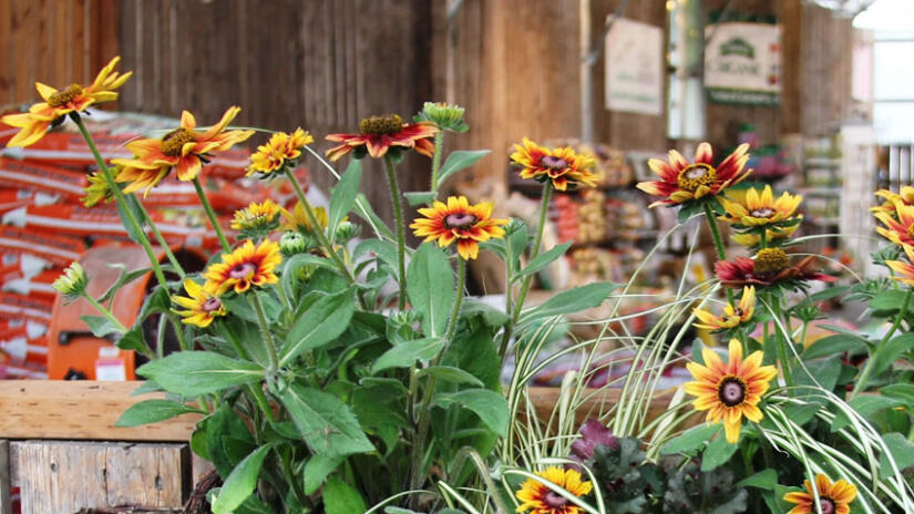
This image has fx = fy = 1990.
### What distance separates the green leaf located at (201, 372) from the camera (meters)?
1.43 meters

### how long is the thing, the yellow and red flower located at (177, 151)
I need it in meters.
0.10 meters

